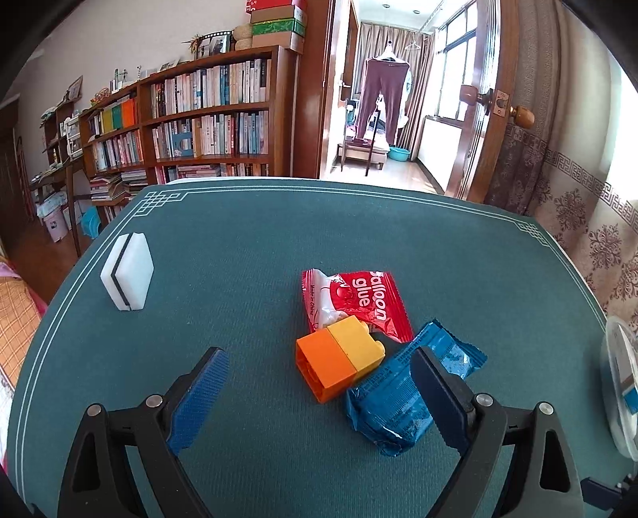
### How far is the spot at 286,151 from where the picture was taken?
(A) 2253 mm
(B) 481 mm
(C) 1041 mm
C

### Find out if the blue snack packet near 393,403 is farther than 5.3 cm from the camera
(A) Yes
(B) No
A

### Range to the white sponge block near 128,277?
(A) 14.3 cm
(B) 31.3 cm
A

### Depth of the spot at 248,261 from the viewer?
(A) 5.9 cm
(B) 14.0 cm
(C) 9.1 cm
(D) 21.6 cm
D

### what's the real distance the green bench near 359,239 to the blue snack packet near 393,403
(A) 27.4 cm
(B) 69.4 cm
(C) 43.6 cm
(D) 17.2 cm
D

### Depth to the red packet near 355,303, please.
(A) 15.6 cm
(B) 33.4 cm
A

